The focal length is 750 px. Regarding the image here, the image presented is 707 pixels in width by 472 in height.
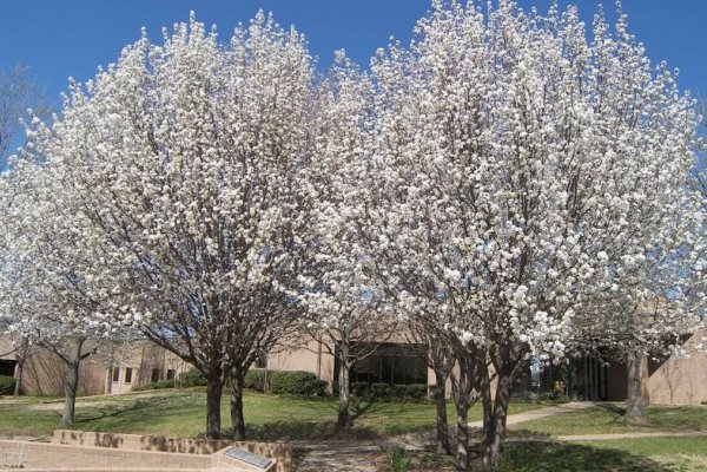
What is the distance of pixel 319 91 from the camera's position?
18.5 meters

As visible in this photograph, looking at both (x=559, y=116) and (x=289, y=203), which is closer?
(x=559, y=116)

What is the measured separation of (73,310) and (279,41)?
7.45 meters

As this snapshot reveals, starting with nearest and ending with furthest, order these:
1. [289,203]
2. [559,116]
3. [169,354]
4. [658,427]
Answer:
[559,116] → [289,203] → [658,427] → [169,354]

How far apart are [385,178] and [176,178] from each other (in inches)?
170

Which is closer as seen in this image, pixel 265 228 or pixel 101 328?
pixel 265 228

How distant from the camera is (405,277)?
42.0 ft

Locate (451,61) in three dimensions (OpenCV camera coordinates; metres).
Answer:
(1.78, -3.14, 13.62)

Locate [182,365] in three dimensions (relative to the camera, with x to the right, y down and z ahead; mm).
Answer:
(-10698, 8051, 47000)

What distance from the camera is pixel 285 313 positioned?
16.8m

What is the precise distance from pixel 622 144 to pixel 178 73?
28.9 ft

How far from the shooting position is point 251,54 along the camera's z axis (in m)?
17.2

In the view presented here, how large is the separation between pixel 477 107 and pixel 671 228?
12.7 feet

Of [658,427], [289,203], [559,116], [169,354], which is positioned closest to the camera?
[559,116]

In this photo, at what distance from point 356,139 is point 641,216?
555 centimetres

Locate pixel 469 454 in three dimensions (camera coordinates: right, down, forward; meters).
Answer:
(2.67, 5.04, 17.36)

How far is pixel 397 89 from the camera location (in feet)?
51.2

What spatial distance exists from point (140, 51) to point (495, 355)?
9.63 meters

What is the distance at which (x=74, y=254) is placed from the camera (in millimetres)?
14875

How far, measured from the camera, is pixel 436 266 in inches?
468

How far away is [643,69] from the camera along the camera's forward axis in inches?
559

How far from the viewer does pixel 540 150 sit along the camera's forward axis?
11727 millimetres

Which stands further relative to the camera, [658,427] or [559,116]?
[658,427]
